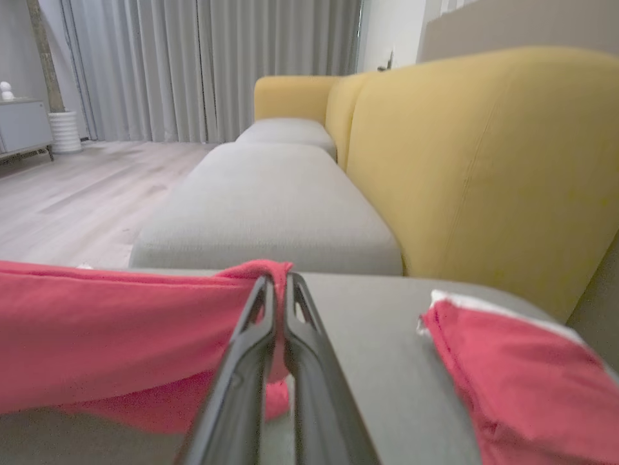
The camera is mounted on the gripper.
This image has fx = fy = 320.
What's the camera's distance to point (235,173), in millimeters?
Depth: 931 mm.

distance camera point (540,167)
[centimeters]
Roughly 49.9 cm.

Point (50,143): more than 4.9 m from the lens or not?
No.

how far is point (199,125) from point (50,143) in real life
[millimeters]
approx 1434 mm

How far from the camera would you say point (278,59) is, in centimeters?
Point (278,59) sits about 325.8 cm away.

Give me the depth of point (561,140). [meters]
Looks like 0.486 m.

